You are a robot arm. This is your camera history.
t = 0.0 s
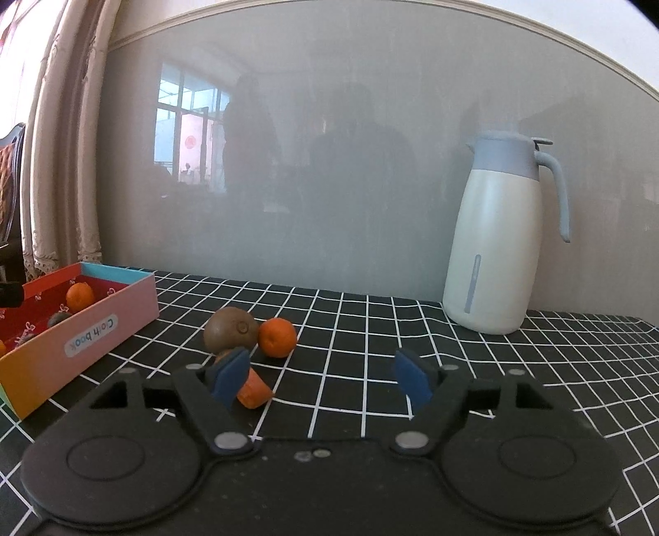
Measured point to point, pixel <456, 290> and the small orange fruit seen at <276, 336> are 24.9 cm apart.
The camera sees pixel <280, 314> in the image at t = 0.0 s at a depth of 40.1 cm.
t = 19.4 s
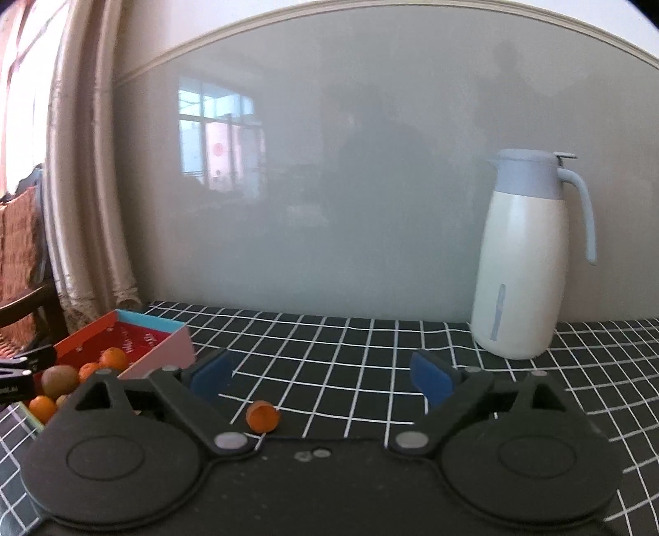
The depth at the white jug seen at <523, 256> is 30.8 cm.
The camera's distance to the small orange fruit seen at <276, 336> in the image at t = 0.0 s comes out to 28.9 cm.
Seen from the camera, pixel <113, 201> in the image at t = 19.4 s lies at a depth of 54.7 cm.
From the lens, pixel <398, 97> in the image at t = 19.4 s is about 40.2 cm away.
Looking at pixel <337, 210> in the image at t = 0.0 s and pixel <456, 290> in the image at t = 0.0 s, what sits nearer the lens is pixel <456, 290> in the image at t = 0.0 s.
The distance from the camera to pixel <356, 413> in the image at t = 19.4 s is 29.7 cm.
